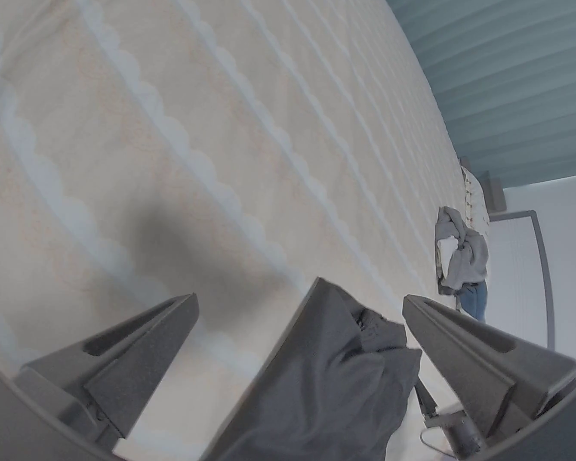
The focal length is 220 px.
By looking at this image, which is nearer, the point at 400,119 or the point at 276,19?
the point at 276,19

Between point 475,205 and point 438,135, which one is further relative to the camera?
point 475,205

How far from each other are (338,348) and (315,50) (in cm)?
33.3

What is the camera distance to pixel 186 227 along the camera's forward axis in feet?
0.44

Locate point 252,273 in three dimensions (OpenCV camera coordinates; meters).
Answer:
(-0.026, 0.032, 0.164)

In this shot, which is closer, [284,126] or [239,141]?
[239,141]

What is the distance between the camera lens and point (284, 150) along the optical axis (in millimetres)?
188

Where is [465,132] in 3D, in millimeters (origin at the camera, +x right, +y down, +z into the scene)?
(1228, -632, 1175)

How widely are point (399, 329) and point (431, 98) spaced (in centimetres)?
99.6

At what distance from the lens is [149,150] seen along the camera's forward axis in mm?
117

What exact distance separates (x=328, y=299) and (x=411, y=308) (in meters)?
0.11

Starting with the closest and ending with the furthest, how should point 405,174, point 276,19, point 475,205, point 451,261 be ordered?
point 276,19
point 405,174
point 451,261
point 475,205

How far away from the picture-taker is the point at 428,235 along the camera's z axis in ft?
1.49

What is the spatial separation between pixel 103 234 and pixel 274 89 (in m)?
0.18

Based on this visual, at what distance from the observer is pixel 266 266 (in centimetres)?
17.2

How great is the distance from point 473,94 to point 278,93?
5.051 feet

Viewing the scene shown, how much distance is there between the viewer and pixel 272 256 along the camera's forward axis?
0.577ft

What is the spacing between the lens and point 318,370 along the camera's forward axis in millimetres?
162

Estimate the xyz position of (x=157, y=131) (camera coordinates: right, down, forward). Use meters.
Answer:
(-0.082, -0.058, 0.119)

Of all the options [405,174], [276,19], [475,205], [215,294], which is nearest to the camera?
[215,294]

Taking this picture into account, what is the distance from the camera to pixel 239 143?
0.16 meters

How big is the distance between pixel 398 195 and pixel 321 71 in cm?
23.2

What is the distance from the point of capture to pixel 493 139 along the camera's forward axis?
109.0 cm
